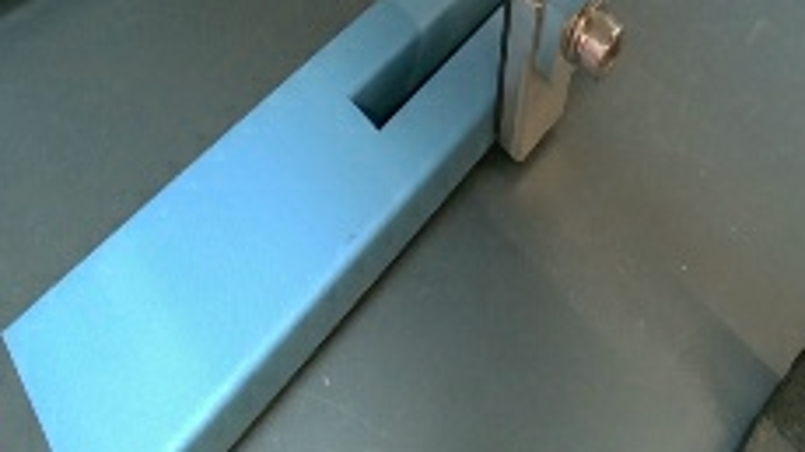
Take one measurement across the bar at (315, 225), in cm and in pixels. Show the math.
True span ≈ 4.4 cm
Edges: (221, 142), (376, 278)
Apparent span = sqrt((376 - 221)^2 + (278 - 142)^2) = 206 px
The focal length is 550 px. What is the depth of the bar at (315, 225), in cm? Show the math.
Distance = focal length * true span / apparent span = 550 * 4.4 / 206 = 11.7 cm
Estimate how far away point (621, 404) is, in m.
0.113
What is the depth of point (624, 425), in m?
0.111
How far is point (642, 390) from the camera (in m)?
0.114
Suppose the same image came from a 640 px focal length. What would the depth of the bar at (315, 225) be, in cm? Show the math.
Distance = focal length * true span / apparent span = 640 * 4.4 / 206 = 13.7 cm
